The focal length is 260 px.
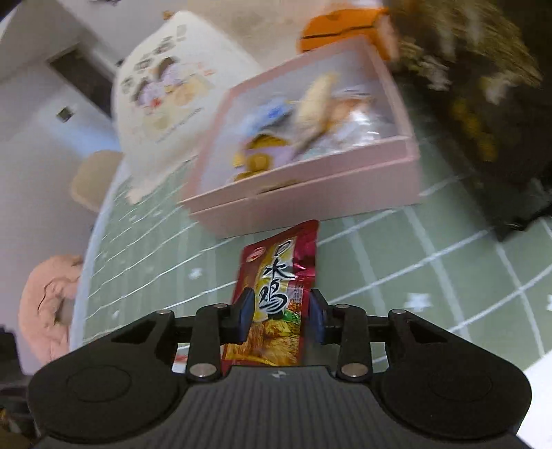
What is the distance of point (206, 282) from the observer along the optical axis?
25.7cm

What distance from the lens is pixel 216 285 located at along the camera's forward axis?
24.7cm

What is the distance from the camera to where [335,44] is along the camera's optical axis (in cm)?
22.8

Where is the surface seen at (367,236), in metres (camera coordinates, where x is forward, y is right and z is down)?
(0.190, 0.068, 0.001)

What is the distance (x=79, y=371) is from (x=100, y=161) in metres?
1.424

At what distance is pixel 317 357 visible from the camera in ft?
0.508

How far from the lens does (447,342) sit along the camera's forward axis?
0.060 meters

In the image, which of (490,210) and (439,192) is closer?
(490,210)

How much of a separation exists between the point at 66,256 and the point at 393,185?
4.457 feet

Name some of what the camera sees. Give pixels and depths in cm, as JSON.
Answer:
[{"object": "red snack packet", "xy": [276, 301], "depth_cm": 16.1}, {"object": "pink box", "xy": [311, 193], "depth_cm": 19.1}]

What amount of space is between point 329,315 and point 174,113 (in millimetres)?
420

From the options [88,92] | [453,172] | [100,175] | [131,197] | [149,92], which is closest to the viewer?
[453,172]

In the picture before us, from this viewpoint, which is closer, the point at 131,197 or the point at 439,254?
the point at 439,254

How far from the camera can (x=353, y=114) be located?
225mm

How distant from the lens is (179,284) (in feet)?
0.919

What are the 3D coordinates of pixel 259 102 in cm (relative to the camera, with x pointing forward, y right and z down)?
(30.8, -2.6, -17.4)

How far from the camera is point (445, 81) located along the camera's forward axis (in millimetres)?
122

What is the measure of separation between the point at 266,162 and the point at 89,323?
45.7cm
